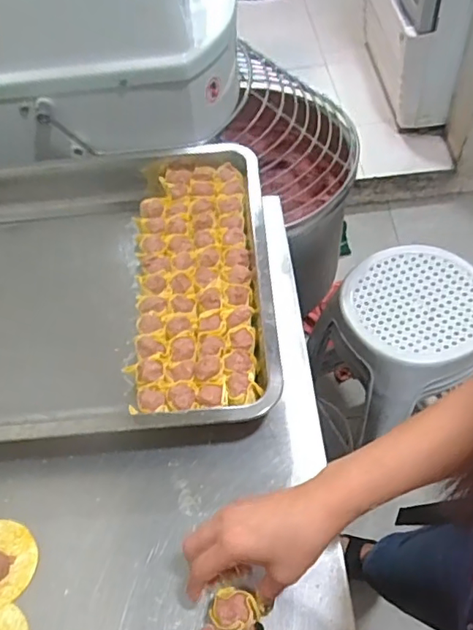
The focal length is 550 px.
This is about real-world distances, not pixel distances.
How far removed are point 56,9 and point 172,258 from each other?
1.322 ft

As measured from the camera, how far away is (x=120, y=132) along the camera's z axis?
855 mm

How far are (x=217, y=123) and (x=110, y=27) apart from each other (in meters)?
0.188

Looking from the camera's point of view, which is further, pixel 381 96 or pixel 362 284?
pixel 381 96

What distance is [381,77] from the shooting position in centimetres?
201.7

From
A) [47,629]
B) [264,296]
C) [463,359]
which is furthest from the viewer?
[463,359]

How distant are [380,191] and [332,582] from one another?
1.624 metres

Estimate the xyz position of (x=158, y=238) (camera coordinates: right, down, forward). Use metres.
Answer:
(-0.090, -0.082, 0.661)

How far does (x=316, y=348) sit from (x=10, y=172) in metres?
0.720

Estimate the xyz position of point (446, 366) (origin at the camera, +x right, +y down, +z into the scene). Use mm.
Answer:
(359, 93, 931)

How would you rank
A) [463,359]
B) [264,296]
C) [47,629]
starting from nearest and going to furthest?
1. [47,629]
2. [264,296]
3. [463,359]

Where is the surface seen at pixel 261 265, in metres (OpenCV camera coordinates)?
(0.026, -0.047, 0.595)

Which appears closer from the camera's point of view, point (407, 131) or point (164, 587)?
point (164, 587)

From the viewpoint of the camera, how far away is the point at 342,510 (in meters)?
0.359

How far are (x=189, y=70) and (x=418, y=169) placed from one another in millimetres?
1232

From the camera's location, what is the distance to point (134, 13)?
79.2cm

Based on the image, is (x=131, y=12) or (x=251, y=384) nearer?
(x=251, y=384)

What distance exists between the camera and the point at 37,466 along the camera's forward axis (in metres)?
0.519

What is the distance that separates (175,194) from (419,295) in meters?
0.530

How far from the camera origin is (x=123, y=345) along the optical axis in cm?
60.4

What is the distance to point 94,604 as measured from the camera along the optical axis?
16.78 inches

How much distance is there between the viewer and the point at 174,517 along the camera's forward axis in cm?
47.4

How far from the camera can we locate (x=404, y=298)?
1.018 metres
